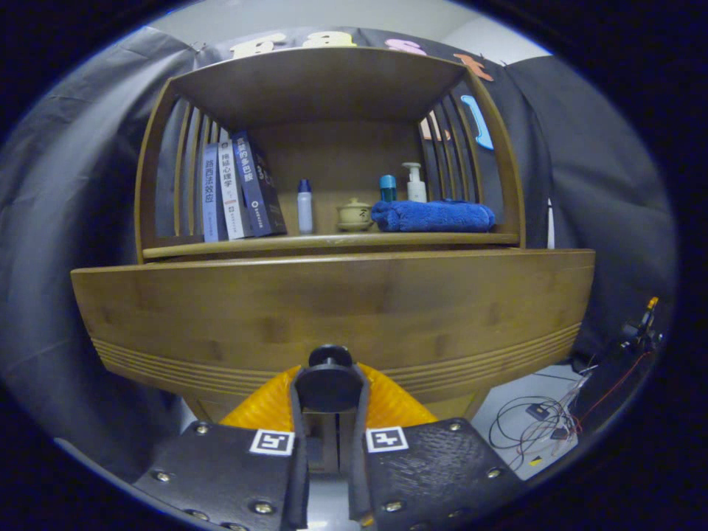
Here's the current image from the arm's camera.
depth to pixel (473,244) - 11.4 inches
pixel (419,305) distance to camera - 5.7 inches
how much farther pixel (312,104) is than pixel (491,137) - 6.5 inches
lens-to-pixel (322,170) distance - 22.8 inches
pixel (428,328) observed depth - 5.9 inches
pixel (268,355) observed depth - 5.6 inches
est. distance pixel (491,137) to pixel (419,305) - 13.7 inches
